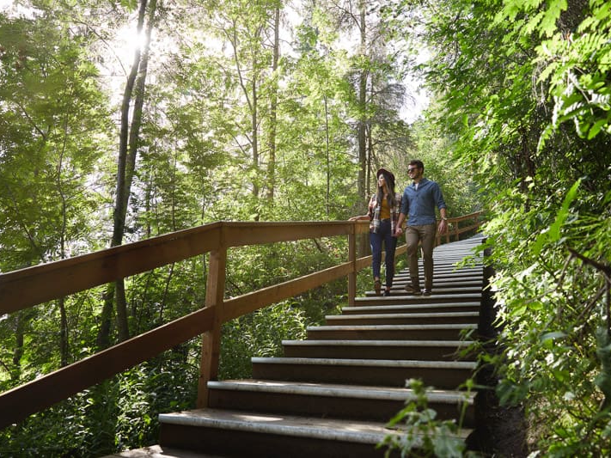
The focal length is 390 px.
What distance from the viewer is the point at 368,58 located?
54.2 ft

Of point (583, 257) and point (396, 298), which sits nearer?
point (583, 257)

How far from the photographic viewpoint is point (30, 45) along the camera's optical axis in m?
8.42

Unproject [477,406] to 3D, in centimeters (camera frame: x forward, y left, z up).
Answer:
(239, -105, -108)

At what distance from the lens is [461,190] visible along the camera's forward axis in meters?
27.6

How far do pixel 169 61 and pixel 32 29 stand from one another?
9.88ft

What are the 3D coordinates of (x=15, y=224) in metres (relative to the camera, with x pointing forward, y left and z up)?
(8.21, 6.00, 0.09)

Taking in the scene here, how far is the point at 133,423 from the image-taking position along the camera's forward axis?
11.9 feet

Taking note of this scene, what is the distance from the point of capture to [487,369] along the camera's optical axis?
11.5 feet

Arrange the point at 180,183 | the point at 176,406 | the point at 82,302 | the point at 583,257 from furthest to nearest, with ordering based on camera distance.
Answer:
the point at 180,183 > the point at 82,302 > the point at 176,406 > the point at 583,257

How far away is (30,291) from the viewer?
1.87 meters

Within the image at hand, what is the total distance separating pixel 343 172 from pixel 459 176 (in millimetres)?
14601

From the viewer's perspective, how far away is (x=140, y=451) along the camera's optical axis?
2.55 meters

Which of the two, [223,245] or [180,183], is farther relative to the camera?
[180,183]

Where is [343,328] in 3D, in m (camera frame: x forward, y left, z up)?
(4.16, -0.40, -1.05)

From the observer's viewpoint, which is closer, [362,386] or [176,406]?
[362,386]

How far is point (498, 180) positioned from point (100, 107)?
29.9ft

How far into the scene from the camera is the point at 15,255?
8.06m

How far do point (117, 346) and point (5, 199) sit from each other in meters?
7.67

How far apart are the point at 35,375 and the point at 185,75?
315 inches

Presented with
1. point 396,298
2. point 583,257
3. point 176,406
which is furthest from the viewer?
point 396,298

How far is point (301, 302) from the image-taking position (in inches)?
420

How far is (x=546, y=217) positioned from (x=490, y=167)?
271cm
